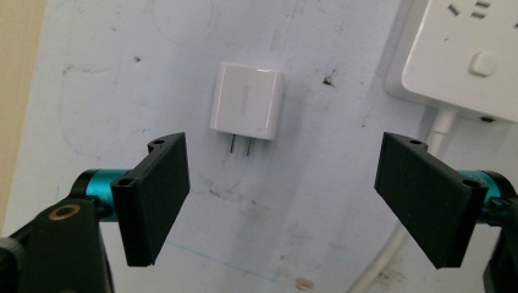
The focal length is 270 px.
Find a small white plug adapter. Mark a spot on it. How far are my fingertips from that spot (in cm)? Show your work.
Where the fingertips would meet: pixel (281, 164), depth ≈ 11.4 cm
Small white plug adapter: pixel (247, 101), depth ≈ 19.3 cm
Forward = object depth - fingertip depth = 19.3 - 11.4 = 7.9 cm
Right of the fingertips ≈ -1.8 cm
Down from the fingertips ≈ -4.0 cm
Distance = √(forward² + right² + down²) = √(7.9² + (-1.8)² + (-4.0)²) = 9.0 cm
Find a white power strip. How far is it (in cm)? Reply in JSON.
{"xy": [467, 51], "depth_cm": 16.0}
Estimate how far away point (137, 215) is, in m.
0.071
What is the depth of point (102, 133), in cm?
22.7
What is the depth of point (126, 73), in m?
0.219
